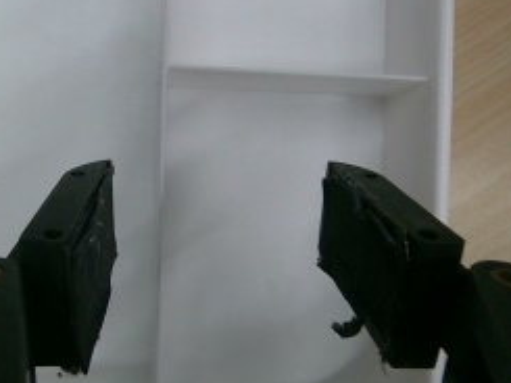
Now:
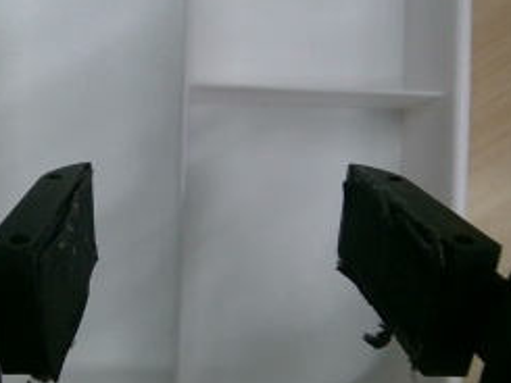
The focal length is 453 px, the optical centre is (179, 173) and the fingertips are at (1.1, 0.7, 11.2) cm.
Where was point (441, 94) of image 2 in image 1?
[424, 79]
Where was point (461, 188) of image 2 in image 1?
[445, 175]
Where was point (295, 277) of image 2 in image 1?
[275, 270]
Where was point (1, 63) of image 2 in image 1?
out of view
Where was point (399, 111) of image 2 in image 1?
[382, 97]
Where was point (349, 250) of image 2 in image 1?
[328, 245]
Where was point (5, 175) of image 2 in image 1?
out of view
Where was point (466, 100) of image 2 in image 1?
[449, 85]
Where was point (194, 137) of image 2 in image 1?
[173, 127]
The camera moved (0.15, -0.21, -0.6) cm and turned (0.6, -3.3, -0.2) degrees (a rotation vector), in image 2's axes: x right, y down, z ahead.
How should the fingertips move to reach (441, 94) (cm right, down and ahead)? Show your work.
Match in image 1: (424, 79)
Lens distortion: small
Without the rotation = (424, 79) rotated by (-0.6, 3.3, 0.2) degrees = (459, 82)
Disparity in x = 459 − 441 = 18 px
Pixels from centre = 459 − 179 = 280 px
Depth = (focal length × move right − pixels from centre × move ahead) ÷ disparity = (453 × 0.15 − 280 × (-0.6)) ÷ 18 = (67.95 − (-168)) ÷ 18 = 235.95 ÷ 18 = 13.1 cm
Right of the camera = (x − centre x) × depth ÷ focal length = (441 − 179) × 13.1 ÷ 453 = 7.6 cm
Down from the camera = (y − centre y) × depth ÷ focal length = (94 − 173) × 13.1 ÷ 453 = -2.3 cm
From the fingertips = (right, down, depth) − fingertips = (7.6, -2.3, 13.1) − (1.1, 0.7, 11.2) = (6.5, -3.0, 1.9) cm
Between the fingers? no
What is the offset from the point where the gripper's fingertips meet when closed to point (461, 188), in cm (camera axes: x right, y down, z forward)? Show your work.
Match in image 1: (445, 175)
Lens distortion: small
Without the rotation = (445, 175) rotated by (-0.6, 3.3, 0.2) degrees = (481, 181)
Disparity in x = 481 − 461 = 20 px
Pixels from centre = 481 − 179 = 302 px
Depth = (focal length × move right − pixels from centre × move ahead) ÷ disparity = (453 × 0.15 − 302 × (-0.6)) ÷ 20 = (67.95 − (-181.2)) ÷ 20 = 249.15 ÷ 20 = 12.5 cm
Right of the camera = (x − centre x) × depth ÷ focal length = (461 − 179) × 12.5 ÷ 453 = 7.8 cm
Down from the camera = (y − centre y) × depth ÷ focal length = (188 − 173) × 12.5 ÷ 453 = 0.4 cm
From the fingertips = (right, down, depth) − fingertips = (7.8, 0.4, 12.5) − (1.1, 0.7, 11.2) = (6.7, -0.3, 1.3) cm
Between the fingers? no
